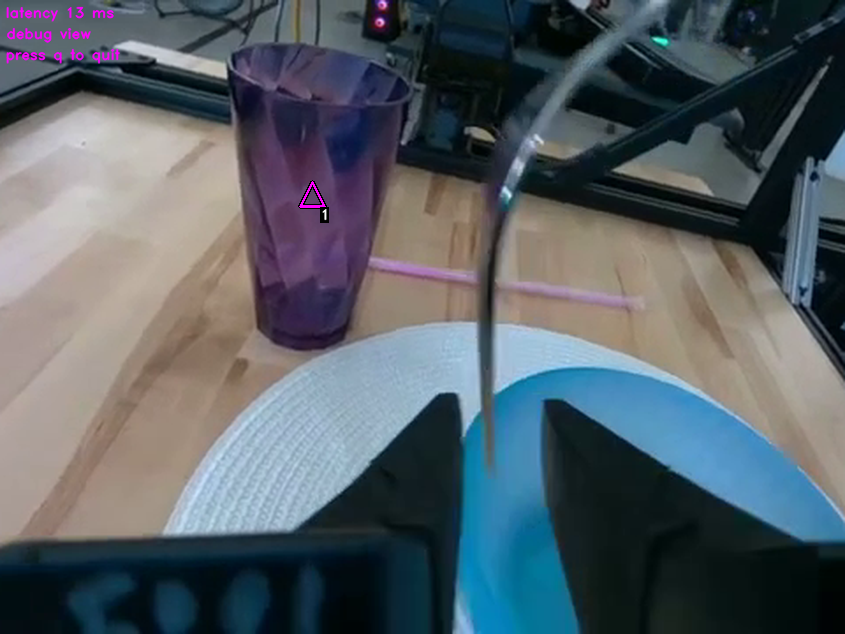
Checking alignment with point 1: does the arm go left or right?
left
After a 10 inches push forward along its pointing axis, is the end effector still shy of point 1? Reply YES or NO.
NO
